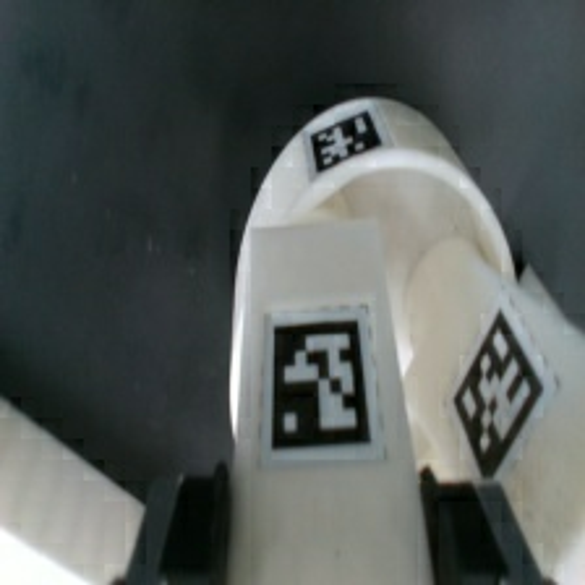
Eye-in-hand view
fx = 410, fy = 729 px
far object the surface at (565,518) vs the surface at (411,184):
the surface at (411,184)
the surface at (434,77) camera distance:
0.143 metres
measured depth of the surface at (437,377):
0.125 metres
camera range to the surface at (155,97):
0.135 metres
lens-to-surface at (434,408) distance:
0.124 metres
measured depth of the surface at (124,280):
0.153 metres
